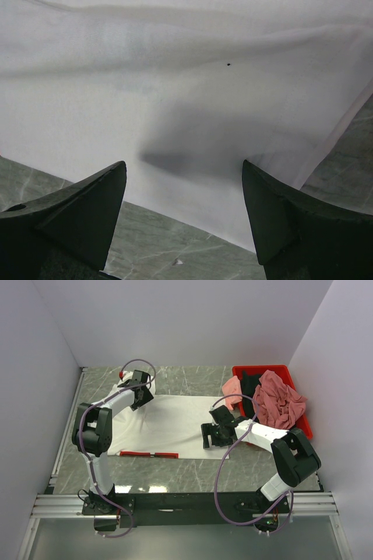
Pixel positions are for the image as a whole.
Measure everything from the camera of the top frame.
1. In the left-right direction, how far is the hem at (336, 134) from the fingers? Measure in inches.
right by 3.4
